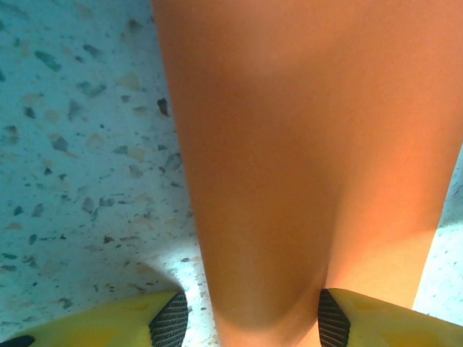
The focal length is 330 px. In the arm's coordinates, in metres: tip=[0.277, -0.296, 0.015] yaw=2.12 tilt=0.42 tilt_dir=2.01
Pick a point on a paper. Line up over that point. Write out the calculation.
Paper: at (311, 151)
Spot straight below the gripper: (249, 303)
Gap right in the image: about 0.015 m
Gap up in the image: about 0.044 m
Image right, in the arm's axes = (cos(yaw), sin(yaw)) = (cos(2.12), sin(2.12)) = (-0.522, 0.853)
Image up, in the arm's axes = (-sin(yaw), cos(yaw)) = (-0.853, -0.522)
Move = gap right * image right + gap up * image up = 0.015 * (-0.522, 0.853) + 0.044 * (-0.853, -0.522) = (-0.045, -0.010) m
Target = tip + move = (0.277, -0.296) + (-0.045, -0.010) = (0.232, -0.306) m
Length of the move = sqrt((-0.045)^2 + (-0.010)^2) = 0.046 m
Already lined up (within 0.02 m)? 0.046 >= 0.02, so no
